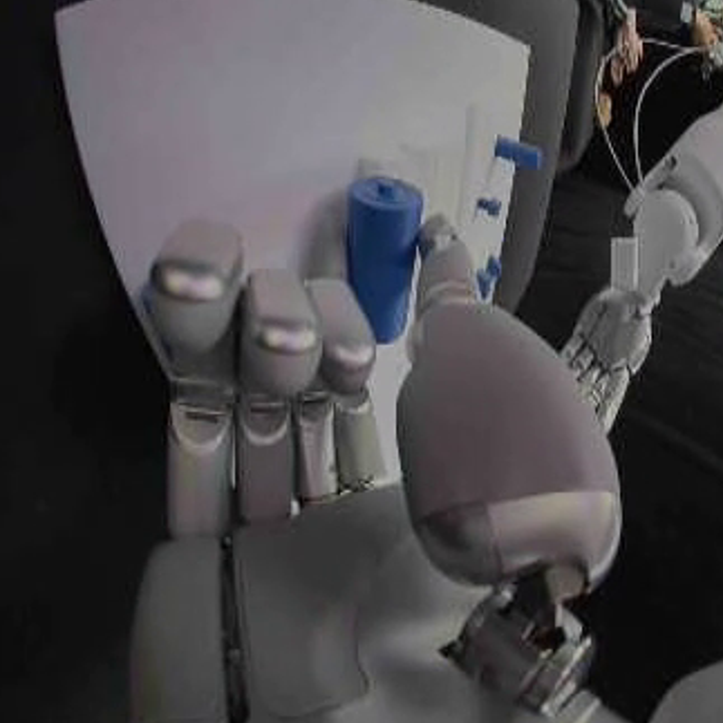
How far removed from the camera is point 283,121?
9.8 cm

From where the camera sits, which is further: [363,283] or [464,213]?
[464,213]

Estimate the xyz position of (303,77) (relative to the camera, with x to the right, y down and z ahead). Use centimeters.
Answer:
(-2.5, -8.7, 9.4)

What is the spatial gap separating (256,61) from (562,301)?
1454 mm

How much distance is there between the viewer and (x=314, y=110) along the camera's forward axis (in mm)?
105

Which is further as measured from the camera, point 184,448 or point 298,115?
point 298,115

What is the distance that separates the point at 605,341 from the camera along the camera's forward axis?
287mm

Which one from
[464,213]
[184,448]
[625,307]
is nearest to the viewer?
[184,448]

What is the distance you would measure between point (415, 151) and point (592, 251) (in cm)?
183.3

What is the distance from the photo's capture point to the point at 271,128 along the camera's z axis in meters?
0.096

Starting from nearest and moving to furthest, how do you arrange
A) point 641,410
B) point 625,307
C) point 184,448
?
point 184,448, point 625,307, point 641,410

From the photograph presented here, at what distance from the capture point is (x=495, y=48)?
0.173m

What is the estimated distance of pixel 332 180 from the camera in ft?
0.412

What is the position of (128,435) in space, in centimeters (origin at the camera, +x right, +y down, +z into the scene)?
(-9.7, 2.7, 10.5)

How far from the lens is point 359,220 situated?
0.413ft

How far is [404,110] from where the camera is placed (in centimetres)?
13.7

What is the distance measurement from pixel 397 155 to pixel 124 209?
0.132 metres

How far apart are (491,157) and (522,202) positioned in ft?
0.726

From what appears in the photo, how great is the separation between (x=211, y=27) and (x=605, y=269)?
1846 millimetres

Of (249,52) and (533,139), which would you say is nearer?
(249,52)

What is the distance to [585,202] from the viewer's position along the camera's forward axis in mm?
1737

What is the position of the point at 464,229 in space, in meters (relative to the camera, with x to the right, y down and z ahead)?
(0.086, -0.087, 0.231)

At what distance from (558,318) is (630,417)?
0.456 meters
